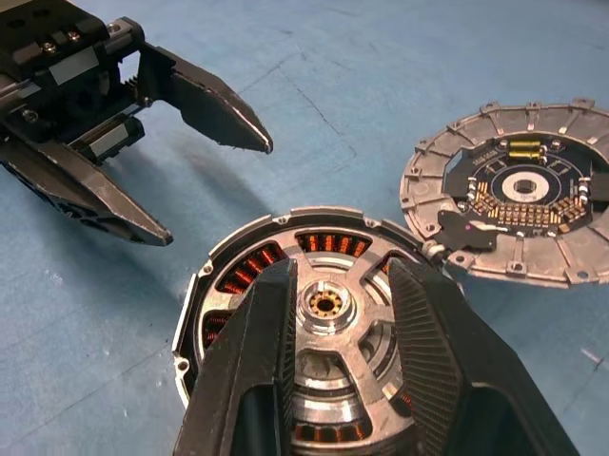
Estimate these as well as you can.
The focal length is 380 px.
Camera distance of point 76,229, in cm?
About 19.0 cm.

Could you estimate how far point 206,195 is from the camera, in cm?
Approximately 20.4 cm.

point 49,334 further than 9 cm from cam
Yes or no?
Yes

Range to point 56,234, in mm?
I'd say 188 mm.

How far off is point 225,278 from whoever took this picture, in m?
Somewhere near 0.138 m.

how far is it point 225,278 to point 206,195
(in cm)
7.9 cm

